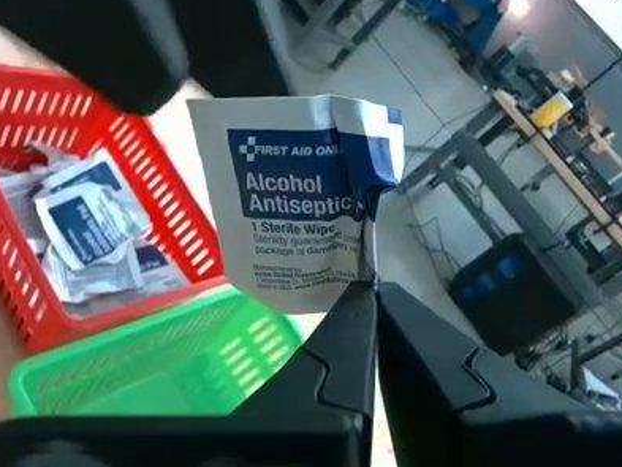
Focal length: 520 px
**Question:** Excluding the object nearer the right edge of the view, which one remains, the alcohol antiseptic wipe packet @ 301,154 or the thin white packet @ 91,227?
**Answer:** the thin white packet

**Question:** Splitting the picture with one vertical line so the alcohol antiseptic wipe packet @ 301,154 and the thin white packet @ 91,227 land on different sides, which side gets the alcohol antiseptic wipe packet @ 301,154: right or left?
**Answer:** right

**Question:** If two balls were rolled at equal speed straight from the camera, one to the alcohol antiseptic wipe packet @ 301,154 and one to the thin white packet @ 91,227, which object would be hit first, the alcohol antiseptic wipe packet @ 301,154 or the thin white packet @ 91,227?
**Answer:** the alcohol antiseptic wipe packet

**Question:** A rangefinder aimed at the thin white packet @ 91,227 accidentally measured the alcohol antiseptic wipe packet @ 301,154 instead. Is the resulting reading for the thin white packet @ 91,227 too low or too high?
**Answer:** too low

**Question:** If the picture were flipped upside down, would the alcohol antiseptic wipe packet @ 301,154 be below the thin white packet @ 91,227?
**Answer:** yes

